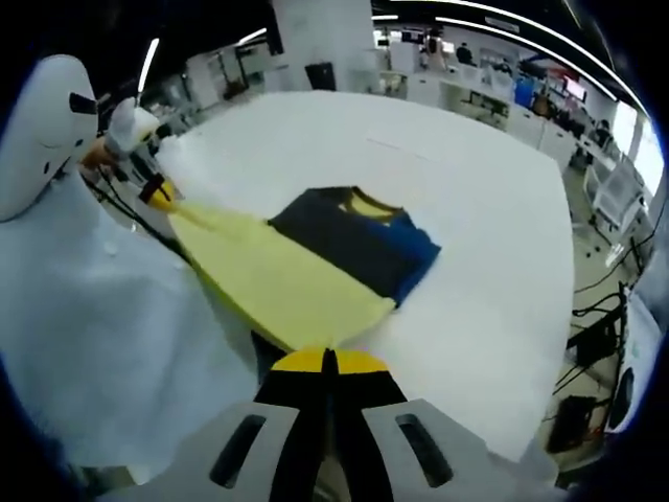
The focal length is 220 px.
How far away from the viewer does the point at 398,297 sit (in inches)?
13.24

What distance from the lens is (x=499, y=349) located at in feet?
0.833

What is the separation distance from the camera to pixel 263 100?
57.34 inches

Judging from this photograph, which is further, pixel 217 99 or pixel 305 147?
pixel 217 99

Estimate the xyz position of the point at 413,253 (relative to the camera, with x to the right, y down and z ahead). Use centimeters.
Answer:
(15.0, 0.3, 38.0)

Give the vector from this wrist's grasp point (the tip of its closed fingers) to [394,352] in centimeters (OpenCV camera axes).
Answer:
(8.3, 9.3, 16.5)

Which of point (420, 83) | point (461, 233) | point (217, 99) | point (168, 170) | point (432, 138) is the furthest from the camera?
point (217, 99)

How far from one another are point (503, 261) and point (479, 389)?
253 millimetres

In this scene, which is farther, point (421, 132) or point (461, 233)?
point (421, 132)

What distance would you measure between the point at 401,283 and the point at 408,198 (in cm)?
23.3

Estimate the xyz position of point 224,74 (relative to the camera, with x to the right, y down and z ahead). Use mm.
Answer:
(-2913, -4885, 4109)

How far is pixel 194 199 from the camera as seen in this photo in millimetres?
637

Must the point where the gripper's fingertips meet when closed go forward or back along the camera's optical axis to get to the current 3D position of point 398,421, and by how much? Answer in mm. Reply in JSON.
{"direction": "back", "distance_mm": 74}

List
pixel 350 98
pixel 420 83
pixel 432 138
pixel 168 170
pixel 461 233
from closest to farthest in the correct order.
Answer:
pixel 461 233, pixel 432 138, pixel 168 170, pixel 350 98, pixel 420 83

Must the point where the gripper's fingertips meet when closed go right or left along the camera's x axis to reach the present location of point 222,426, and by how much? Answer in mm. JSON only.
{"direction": "left", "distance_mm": 44}

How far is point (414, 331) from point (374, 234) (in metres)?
0.198

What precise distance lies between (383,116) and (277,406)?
1.052 metres

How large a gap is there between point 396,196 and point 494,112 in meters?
4.465

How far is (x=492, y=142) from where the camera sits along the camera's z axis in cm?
64.3

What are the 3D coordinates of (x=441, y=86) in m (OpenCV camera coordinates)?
(1.196, -1.779, 1.655)

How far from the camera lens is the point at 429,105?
1.877m

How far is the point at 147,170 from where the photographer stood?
0.844ft

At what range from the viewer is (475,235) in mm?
395

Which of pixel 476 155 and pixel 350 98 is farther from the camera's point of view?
pixel 350 98

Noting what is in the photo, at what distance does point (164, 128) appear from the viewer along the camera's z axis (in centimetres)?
364.8

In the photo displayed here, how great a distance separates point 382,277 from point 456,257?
0.155 meters

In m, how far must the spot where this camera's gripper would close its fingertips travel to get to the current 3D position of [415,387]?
0.216
